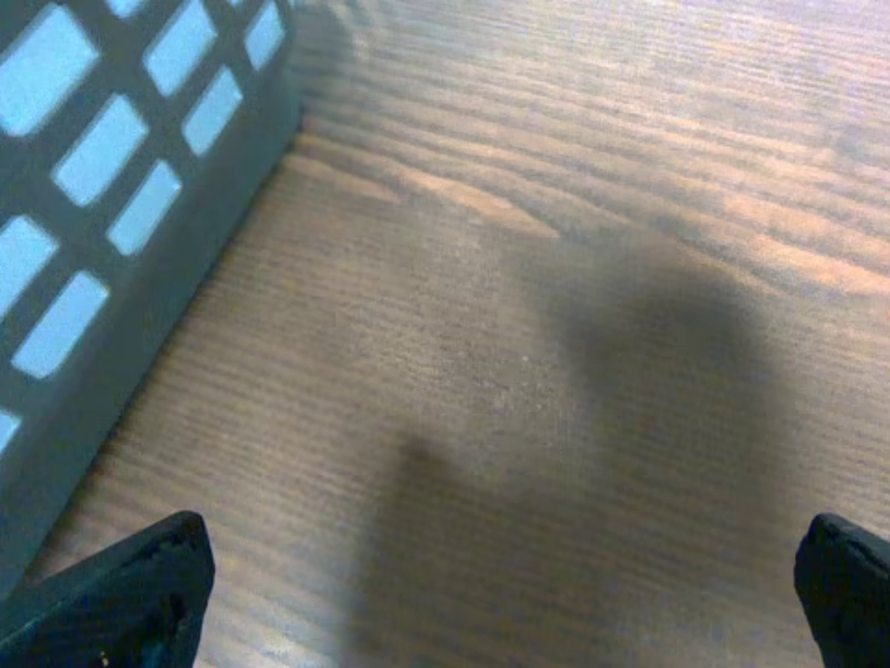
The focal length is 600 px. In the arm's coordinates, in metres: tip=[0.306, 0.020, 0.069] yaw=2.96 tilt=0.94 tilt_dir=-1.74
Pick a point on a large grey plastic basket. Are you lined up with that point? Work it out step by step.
Large grey plastic basket: pixel (101, 119)
Going straight down, the gripper lands at: (501, 593)
Error right in the picture ≈ -0.092 m
Error up in the picture ≈ 0.092 m
Picture right, in the arm's axes = (cos(yaw), sin(yaw)) = (cos(2.96), sin(2.96)) = (-0.984, 0.181)
Picture up, in the arm's axes = (-sin(yaw), cos(yaw)) = (-0.181, -0.984)
Move = error right × picture right + error up × picture up = -0.092 × (-0.984, 0.181) + 0.092 × (-0.181, -0.984) = (0.074, -0.107) m
New position = tip + move = (0.306, 0.020) + (0.074, -0.107) = (0.380, -0.087) m
Length of the move = √(0.074² + (-0.107)²) = 0.130 m
Lined up (within 0.02 m)? 0.130 ≥ 0.02, so no
